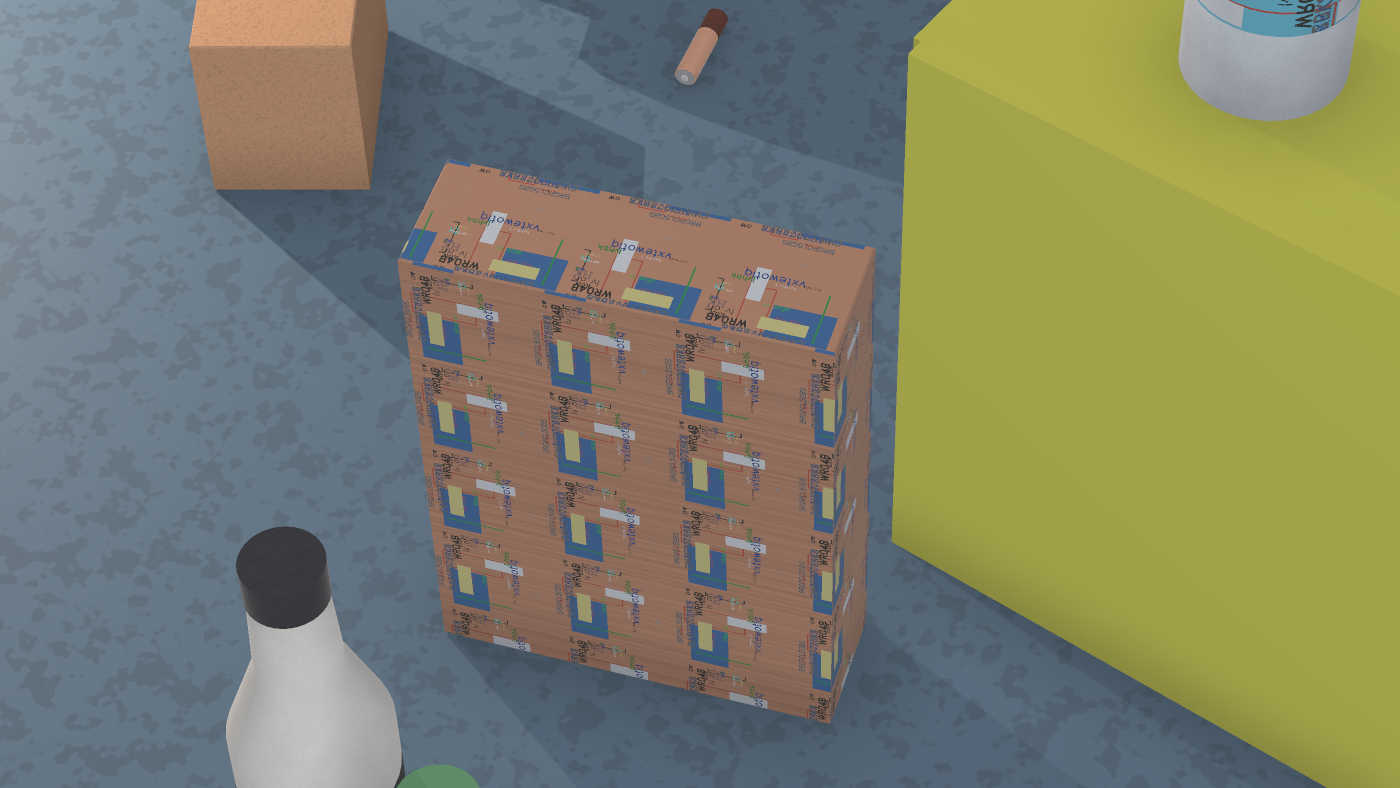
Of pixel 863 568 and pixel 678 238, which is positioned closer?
pixel 678 238

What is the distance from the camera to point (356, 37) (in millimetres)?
1526

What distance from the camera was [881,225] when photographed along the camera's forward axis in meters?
1.556

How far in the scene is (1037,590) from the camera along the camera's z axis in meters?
1.392

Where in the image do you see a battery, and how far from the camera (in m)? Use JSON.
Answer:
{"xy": [701, 46], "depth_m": 1.619}

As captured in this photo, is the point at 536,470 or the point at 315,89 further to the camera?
the point at 315,89

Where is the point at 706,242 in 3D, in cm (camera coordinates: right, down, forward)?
(0.2, -5.5, 124.4)

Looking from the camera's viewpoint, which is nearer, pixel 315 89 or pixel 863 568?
pixel 863 568

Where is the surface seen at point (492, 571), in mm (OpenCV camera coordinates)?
(-82, 70, 1369)

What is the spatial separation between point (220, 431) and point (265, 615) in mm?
352

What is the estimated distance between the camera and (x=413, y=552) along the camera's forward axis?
1.439 metres

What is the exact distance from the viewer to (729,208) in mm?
1564

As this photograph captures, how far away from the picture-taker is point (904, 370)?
53.23 inches

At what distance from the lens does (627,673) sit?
1393 millimetres

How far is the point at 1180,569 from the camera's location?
1.321 metres

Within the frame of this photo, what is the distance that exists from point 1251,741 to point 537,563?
11.45 inches

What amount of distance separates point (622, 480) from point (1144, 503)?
0.198 meters

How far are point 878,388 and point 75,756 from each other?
37.6cm
